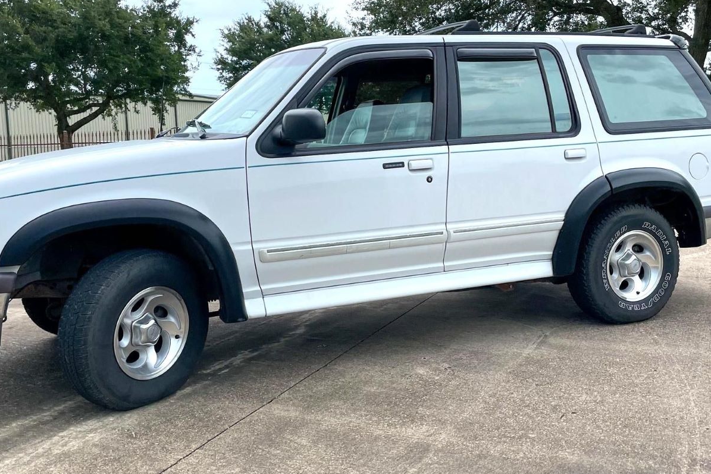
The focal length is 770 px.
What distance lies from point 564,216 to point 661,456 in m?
2.06

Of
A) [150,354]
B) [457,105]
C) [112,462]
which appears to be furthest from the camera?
[457,105]

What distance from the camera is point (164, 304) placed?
4060mm

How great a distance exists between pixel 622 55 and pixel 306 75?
248 centimetres

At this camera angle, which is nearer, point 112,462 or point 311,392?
point 112,462

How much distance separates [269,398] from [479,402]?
111 centimetres

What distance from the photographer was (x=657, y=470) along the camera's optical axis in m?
3.22

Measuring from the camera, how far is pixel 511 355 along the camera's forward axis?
190 inches

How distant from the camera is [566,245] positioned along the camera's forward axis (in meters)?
5.12

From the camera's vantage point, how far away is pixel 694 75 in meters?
5.77

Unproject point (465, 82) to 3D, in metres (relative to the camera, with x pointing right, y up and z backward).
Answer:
(0.70, 0.98, -4.89)

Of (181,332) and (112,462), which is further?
(181,332)

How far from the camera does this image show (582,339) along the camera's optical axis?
5144 mm

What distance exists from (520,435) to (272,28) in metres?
37.6

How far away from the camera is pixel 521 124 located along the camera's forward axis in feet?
16.5

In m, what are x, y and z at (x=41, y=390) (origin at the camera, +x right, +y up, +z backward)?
(-1.80, -0.88, -4.39)

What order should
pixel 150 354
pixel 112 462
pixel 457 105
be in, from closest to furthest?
1. pixel 112 462
2. pixel 150 354
3. pixel 457 105

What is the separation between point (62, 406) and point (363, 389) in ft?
5.33

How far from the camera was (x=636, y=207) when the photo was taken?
17.7ft

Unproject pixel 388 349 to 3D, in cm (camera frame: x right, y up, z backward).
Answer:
(21, -73, -502)

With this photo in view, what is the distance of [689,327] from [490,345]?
4.76ft

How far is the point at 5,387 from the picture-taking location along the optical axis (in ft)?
14.6

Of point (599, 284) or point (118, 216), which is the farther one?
point (599, 284)
